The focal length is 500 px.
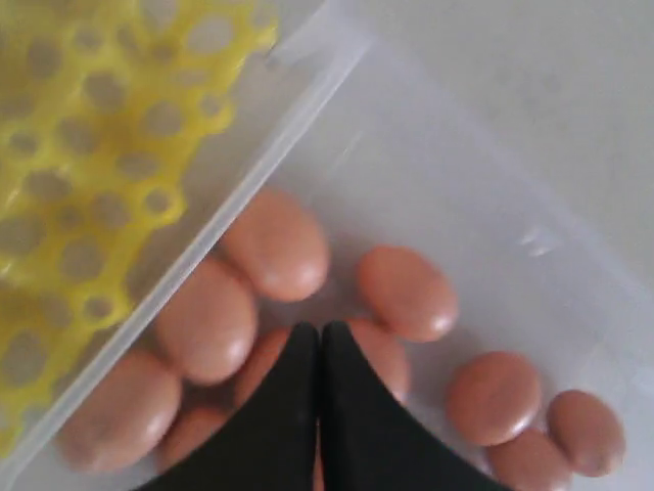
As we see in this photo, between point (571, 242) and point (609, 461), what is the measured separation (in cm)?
13.2

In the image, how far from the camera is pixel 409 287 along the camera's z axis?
24.6 centimetres

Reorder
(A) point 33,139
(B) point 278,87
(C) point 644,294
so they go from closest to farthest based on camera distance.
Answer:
(A) point 33,139 < (B) point 278,87 < (C) point 644,294

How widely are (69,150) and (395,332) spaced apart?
0.545 ft

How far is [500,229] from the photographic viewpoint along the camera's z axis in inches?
12.35

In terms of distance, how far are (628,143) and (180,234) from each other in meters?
0.30

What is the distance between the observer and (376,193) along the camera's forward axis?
281 mm

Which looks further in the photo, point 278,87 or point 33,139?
point 278,87

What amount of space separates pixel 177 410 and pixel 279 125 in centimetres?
14.6

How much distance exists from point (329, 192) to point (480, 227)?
0.10m

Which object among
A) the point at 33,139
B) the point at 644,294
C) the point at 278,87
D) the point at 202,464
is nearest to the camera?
the point at 202,464

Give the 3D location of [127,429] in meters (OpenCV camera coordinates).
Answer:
(-0.077, 0.080, 0.198)

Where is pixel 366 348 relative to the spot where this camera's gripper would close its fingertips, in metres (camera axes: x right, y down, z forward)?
(0.020, 0.028, 0.125)

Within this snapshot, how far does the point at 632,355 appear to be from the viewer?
14.37 inches

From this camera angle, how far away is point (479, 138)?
0.997 feet

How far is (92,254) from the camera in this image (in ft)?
0.68

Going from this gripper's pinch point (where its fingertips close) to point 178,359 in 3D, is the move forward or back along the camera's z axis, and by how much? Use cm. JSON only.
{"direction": "forward", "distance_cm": 9.2}

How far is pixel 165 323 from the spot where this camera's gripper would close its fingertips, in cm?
11.1

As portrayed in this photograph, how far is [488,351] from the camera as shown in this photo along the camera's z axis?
0.32 meters

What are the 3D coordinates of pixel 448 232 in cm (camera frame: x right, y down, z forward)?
(7.3, 0.5, 30.0)

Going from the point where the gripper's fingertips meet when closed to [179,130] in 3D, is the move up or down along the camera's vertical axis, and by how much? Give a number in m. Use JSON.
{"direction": "up", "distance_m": 0.070}

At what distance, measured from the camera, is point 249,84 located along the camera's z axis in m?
0.25

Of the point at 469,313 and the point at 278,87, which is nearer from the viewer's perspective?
the point at 278,87

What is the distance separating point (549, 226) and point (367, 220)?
0.428 ft

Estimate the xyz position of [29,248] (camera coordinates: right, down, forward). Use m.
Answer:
(-0.115, 0.009, 0.197)

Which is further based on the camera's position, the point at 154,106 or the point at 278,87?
the point at 278,87

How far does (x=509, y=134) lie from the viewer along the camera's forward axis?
31.2 cm
